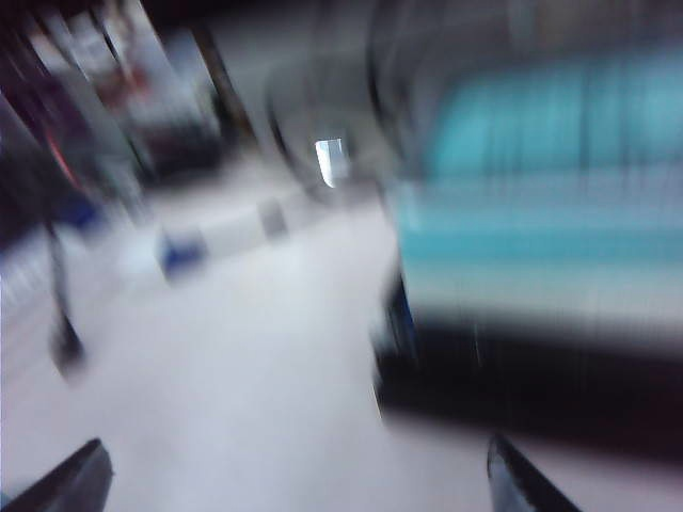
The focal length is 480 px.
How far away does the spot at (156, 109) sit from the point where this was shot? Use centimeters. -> 63.6 cm
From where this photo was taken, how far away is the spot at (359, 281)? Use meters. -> 0.384 m
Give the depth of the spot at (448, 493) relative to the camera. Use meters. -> 0.246 m
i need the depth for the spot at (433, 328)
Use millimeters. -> 261 mm
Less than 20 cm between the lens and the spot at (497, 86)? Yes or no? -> No
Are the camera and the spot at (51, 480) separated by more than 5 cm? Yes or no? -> Yes
